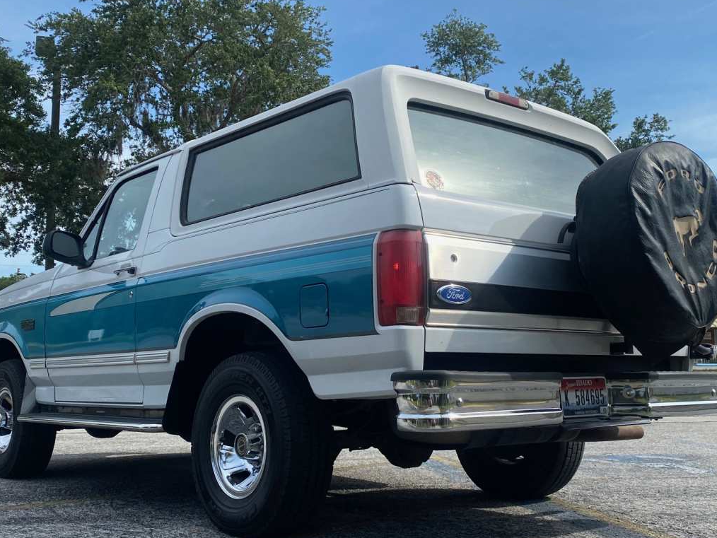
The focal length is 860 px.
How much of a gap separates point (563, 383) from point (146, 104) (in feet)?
76.2

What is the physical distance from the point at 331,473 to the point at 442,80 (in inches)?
83.7

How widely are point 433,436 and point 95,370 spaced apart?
305 centimetres

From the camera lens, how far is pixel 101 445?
31.0 feet

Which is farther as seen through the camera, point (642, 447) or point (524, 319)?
point (642, 447)

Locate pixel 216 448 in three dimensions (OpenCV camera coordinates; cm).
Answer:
(-77, 97, 465)

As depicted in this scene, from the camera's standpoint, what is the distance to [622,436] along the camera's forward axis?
4.69 m

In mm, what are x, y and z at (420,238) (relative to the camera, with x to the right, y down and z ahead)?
(274, -135, 3803)

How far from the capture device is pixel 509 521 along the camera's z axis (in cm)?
501

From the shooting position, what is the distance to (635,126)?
1108 inches

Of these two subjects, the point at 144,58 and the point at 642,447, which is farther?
the point at 144,58

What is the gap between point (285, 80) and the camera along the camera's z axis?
24962 mm

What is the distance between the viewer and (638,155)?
413 cm

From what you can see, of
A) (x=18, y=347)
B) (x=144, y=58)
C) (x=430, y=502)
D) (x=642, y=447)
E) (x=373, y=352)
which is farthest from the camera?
(x=144, y=58)

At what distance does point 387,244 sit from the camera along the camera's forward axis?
3799 millimetres

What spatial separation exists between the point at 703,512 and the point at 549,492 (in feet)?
3.12

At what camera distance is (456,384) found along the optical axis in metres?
3.65

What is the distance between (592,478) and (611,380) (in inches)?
102

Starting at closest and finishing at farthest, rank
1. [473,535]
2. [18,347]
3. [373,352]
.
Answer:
[373,352]
[473,535]
[18,347]

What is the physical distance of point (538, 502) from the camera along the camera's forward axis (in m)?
5.66

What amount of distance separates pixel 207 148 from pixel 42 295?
6.93 feet

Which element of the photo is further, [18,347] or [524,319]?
[18,347]

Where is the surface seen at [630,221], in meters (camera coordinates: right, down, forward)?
(1.26, -0.22, 4.00)
